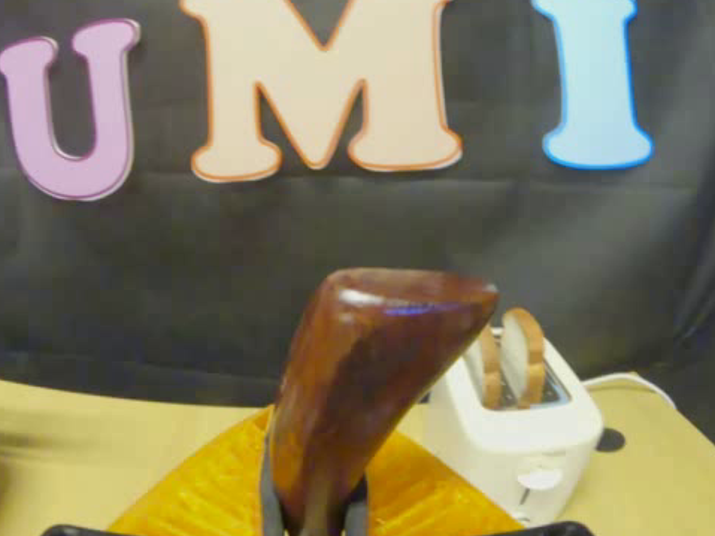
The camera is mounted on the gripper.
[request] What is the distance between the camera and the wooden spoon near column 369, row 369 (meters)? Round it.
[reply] approx. 0.08 m
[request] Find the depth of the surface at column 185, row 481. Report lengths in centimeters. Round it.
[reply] approx. 10 cm
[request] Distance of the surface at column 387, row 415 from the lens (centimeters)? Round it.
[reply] approx. 8 cm
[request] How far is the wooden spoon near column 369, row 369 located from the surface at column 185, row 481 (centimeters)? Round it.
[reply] approx. 6 cm
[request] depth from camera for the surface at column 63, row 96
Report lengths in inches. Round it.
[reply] approx. 24 in
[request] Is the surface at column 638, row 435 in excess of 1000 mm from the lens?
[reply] no
